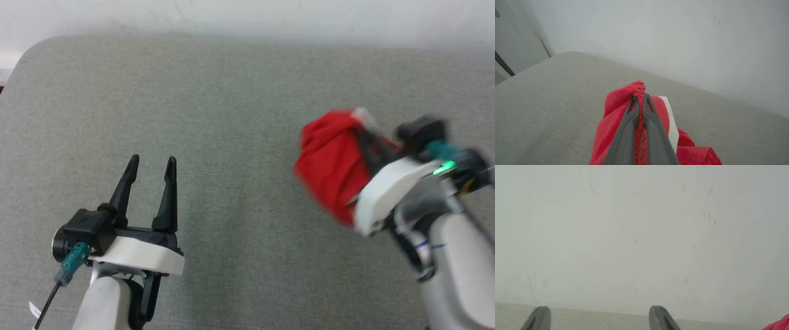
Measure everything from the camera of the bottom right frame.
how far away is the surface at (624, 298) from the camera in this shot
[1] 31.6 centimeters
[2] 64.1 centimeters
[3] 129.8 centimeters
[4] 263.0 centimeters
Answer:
2
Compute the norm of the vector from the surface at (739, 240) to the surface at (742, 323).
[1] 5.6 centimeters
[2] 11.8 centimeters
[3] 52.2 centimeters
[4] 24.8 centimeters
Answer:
4
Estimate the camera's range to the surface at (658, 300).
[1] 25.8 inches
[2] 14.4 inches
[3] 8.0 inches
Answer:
1
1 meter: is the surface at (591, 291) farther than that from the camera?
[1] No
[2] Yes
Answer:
1
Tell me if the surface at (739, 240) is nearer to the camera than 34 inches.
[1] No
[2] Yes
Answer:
2
